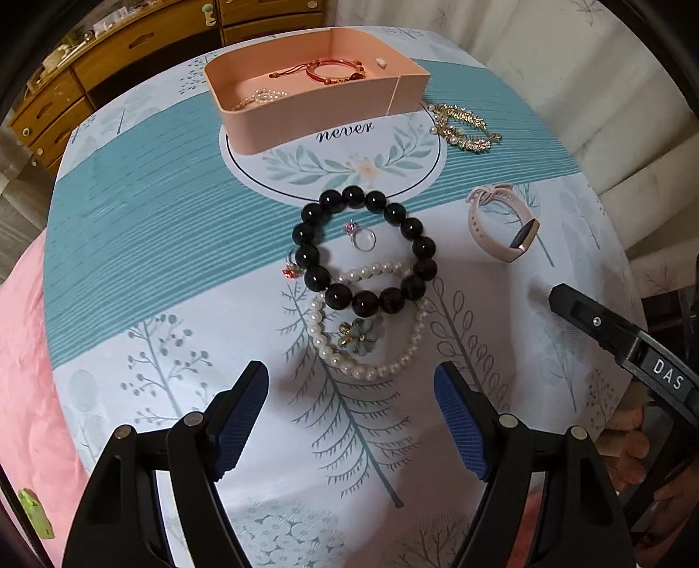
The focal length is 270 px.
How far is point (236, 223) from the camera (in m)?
0.167
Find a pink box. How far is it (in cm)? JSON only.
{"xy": [314, 107], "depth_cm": 16.5}
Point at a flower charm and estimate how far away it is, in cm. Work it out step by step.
Location: (360, 336)
Edges: (341, 335), (377, 339)
Size in the image = sqrt((377 - 341)^2 + (339 - 335)^2) = 36 px
Real size: about 2.1 cm
Distance = focal length * real size / size in the image = 270 * 2.1 / 36 = 15.8 cm
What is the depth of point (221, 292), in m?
0.155
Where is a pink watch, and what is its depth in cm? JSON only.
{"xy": [501, 192], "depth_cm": 18.6}
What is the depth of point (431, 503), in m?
0.138
